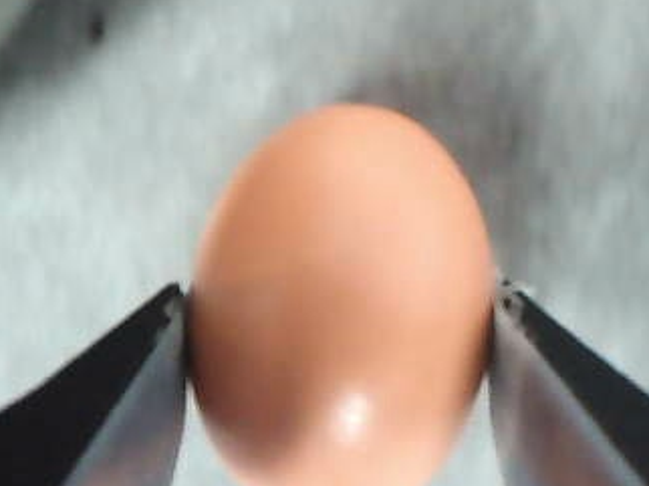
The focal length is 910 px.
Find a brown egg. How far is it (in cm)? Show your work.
Pixel: (341, 291)
Endpoints: (190, 317), (490, 317)
Size in the image = 490 - 190 = 300 px
True size ~ 4.0 cm
Depth = focal length * true size / size in the image = 910 * 4.0 / 300 = 12.1 cm
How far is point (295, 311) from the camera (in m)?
0.111
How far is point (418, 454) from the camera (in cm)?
11.4
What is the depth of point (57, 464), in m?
0.082
